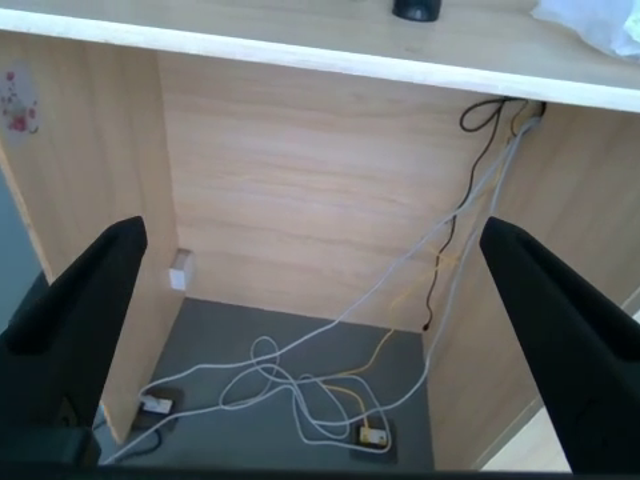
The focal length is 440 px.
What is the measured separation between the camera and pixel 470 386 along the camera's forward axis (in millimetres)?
983

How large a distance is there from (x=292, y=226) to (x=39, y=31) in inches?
31.30

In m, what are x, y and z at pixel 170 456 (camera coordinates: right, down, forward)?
(-0.360, 0.523, 1.046)

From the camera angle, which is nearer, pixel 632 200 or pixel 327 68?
pixel 327 68

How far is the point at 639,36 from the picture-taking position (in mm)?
392

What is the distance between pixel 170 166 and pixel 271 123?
274 mm

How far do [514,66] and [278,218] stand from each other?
0.785 meters

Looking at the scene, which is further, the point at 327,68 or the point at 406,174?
the point at 406,174

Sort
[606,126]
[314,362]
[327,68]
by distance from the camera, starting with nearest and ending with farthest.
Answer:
[327,68], [606,126], [314,362]

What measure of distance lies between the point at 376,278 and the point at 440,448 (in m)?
0.446

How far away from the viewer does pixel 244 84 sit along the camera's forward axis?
3.001ft

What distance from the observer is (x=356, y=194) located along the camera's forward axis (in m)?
1.073

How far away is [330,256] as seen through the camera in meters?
1.204

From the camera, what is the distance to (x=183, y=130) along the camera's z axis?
3.236ft

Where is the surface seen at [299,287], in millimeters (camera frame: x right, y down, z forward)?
(-58, 137, 1290)

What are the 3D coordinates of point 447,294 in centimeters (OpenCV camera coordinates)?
(33.5, 14.3, 120.3)

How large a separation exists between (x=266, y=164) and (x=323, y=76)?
240 millimetres

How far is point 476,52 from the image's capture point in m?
0.422

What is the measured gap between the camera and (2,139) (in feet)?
1.634

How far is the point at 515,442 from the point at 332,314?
0.641 m

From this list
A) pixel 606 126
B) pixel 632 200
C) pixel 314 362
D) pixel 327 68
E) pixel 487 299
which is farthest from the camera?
pixel 314 362

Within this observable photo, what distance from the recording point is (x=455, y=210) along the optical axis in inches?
42.17

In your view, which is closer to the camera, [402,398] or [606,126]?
[606,126]
